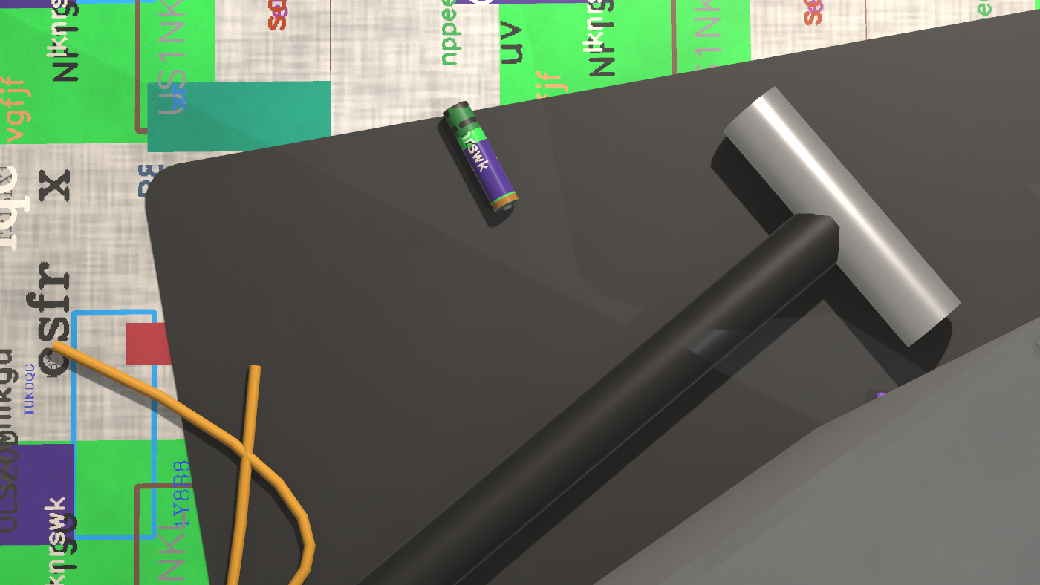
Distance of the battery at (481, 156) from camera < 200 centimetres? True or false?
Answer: true
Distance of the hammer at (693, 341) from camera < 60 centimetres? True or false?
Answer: false
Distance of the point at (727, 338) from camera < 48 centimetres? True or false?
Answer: false
